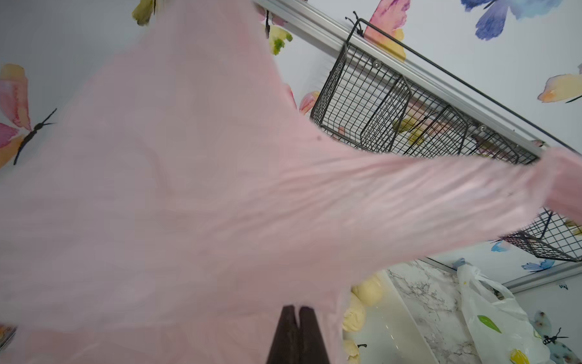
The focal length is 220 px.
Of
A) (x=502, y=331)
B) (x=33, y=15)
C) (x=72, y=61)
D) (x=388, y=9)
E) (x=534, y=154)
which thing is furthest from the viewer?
(x=502, y=331)

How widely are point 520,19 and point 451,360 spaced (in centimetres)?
67.2

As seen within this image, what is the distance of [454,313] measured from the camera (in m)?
0.610

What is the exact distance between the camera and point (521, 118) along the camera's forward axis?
0.409 m

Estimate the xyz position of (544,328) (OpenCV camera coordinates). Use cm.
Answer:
(79.7, 43.1, 65.8)

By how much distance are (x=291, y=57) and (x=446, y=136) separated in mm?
349

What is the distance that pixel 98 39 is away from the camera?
324 millimetres

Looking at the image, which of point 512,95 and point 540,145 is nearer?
point 512,95

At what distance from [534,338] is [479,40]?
706 mm

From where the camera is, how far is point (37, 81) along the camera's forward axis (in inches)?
10.75

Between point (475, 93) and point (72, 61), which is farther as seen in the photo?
point (475, 93)

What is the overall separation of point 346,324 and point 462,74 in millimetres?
483

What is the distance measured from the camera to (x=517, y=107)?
1.321 ft

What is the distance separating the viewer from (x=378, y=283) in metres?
0.495

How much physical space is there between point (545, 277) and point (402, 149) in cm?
69.9

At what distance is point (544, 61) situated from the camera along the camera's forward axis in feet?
1.170

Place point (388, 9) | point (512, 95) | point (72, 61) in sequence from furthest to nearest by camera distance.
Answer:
point (512, 95)
point (388, 9)
point (72, 61)

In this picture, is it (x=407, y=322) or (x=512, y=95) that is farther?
(x=407, y=322)

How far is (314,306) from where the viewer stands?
180 millimetres

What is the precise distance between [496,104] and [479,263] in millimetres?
567

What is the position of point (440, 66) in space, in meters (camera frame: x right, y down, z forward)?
(0.260, -0.187, 0.381)

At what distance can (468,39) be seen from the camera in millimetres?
354

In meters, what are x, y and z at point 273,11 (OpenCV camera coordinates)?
(-0.027, -0.249, 0.349)
